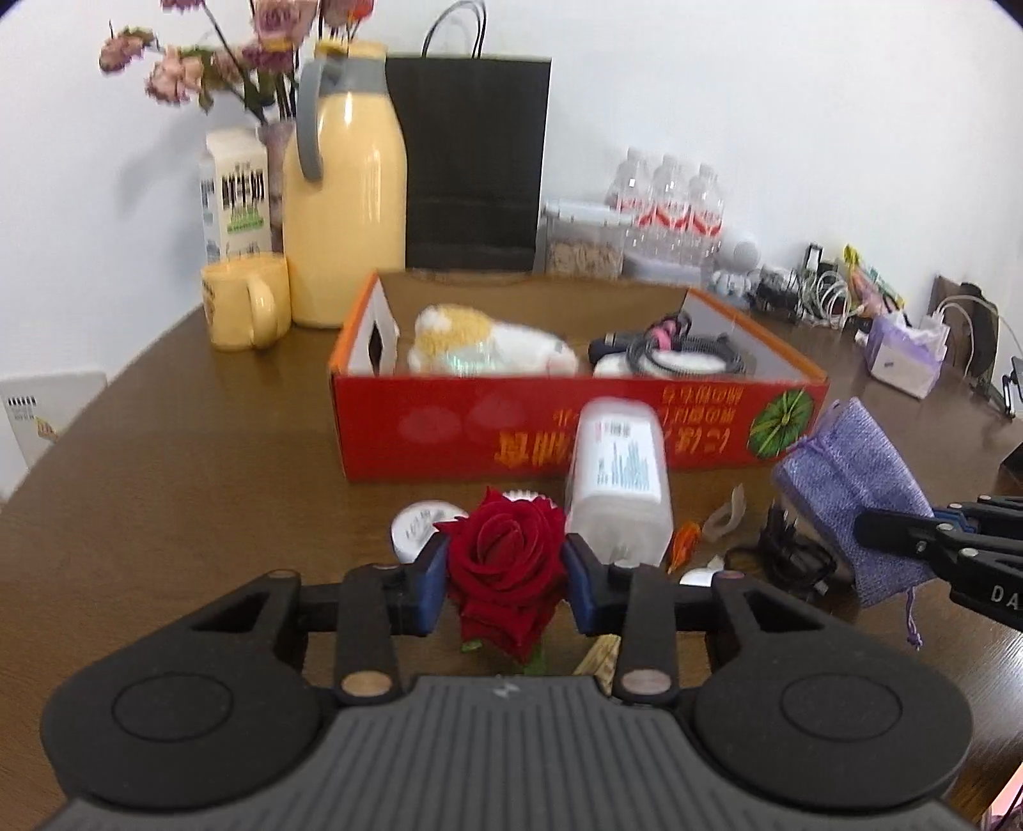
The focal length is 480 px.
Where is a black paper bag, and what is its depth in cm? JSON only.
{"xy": [474, 116], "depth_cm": 51.4}
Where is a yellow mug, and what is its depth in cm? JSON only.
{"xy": [247, 293], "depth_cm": 39.8}
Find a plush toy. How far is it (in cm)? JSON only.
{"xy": [456, 339], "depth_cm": 31.3}
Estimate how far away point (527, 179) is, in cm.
55.9
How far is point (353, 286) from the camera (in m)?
0.468
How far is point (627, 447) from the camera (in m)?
0.206
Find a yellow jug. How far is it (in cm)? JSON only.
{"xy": [346, 165], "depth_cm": 40.1}
